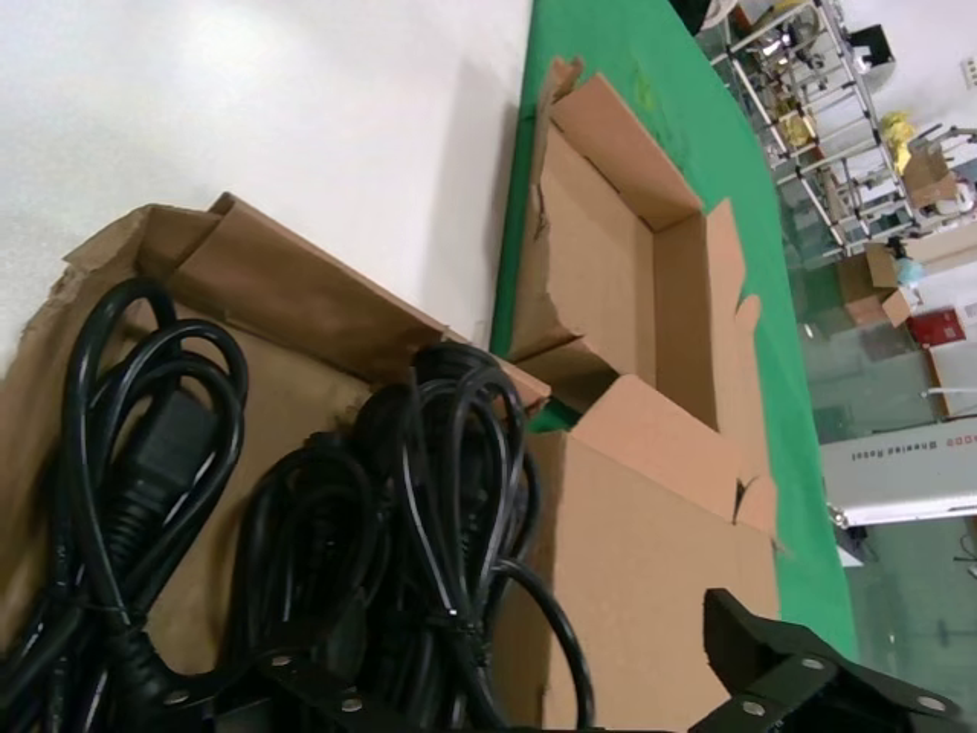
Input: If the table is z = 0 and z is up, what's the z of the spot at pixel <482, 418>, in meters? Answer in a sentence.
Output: Its height is 0.081 m.
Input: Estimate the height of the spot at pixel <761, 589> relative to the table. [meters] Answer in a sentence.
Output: Its height is 0.057 m.
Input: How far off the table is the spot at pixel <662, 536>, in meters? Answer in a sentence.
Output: Its height is 0.051 m.
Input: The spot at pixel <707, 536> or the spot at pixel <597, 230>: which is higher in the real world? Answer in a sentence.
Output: It's the spot at pixel <707, 536>.
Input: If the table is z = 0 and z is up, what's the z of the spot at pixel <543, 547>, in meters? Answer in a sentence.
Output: Its height is 0.041 m.
